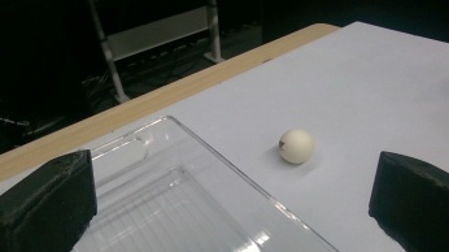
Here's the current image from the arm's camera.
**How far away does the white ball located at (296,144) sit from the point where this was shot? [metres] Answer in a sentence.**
The camera sees the white ball located at (296,144) at a depth of 0.318 metres.

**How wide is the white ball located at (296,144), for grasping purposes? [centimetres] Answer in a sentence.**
The real width of the white ball located at (296,144) is roughly 3.8 centimetres.

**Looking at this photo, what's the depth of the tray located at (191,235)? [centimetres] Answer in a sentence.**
The camera is separated from the tray located at (191,235) by 28.4 centimetres.

